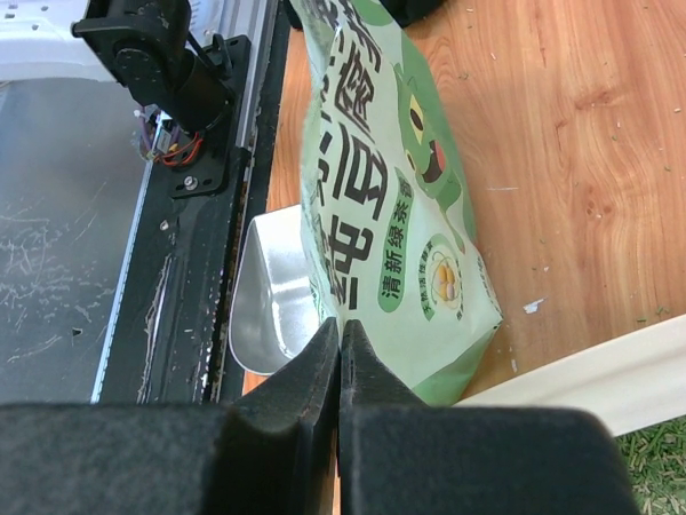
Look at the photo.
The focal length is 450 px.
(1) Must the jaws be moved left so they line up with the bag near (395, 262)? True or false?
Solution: false
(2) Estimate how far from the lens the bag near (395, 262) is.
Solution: 18.2 centimeters
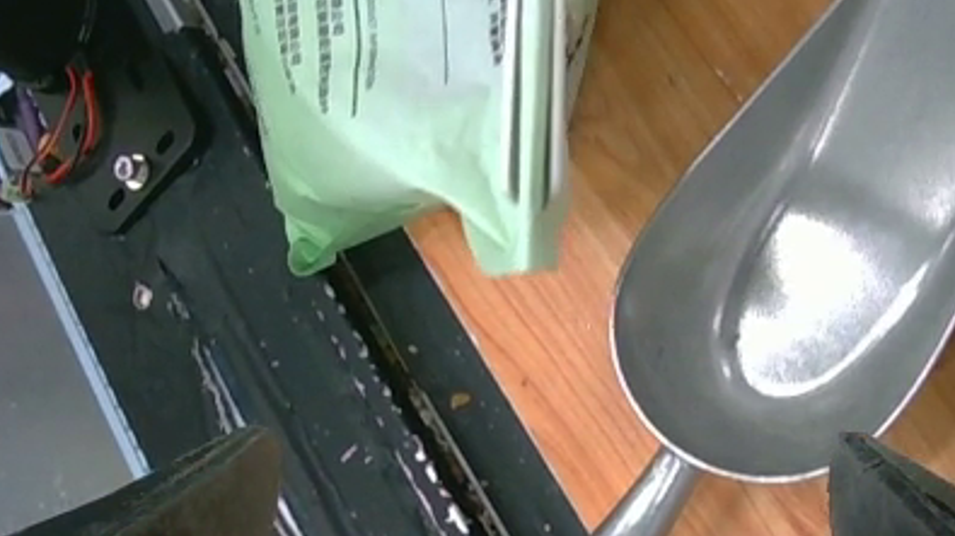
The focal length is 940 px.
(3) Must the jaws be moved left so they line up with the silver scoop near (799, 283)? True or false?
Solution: false
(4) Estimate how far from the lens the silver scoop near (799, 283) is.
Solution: 26.5 centimeters
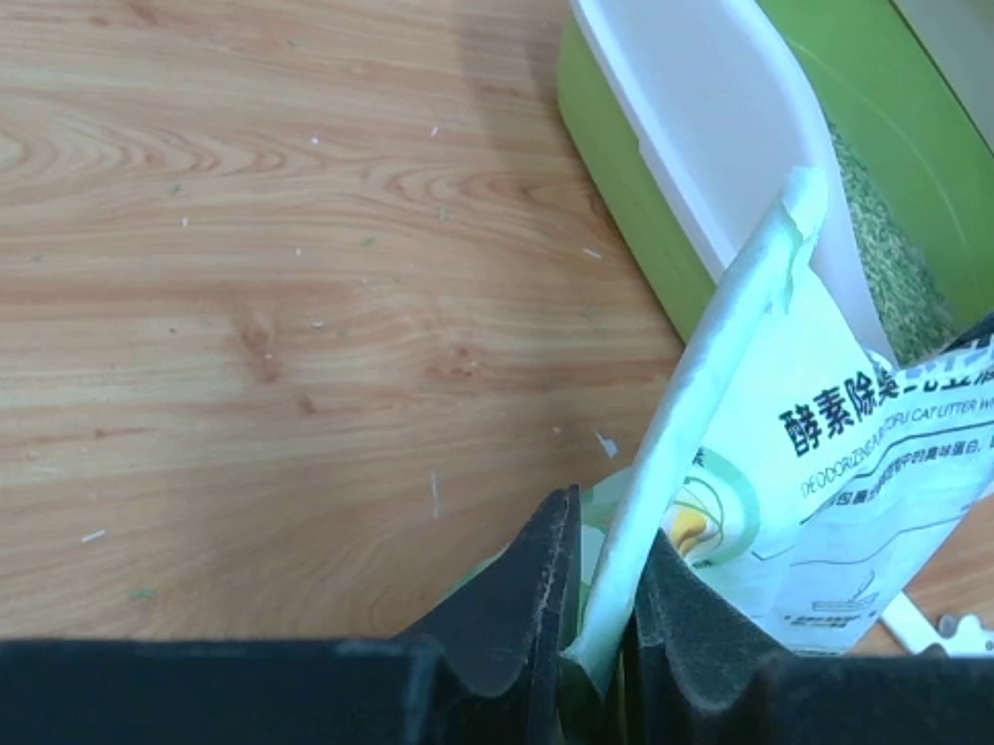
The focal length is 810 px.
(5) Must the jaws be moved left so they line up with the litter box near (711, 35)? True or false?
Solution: false
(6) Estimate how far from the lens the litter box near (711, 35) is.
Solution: 35.2 centimeters
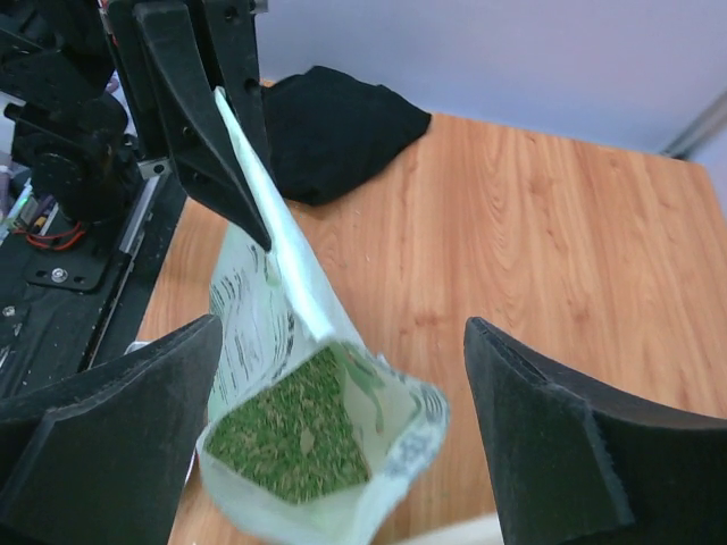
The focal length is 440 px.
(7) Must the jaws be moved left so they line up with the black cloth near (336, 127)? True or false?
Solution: true
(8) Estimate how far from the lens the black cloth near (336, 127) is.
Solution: 51.6 centimeters
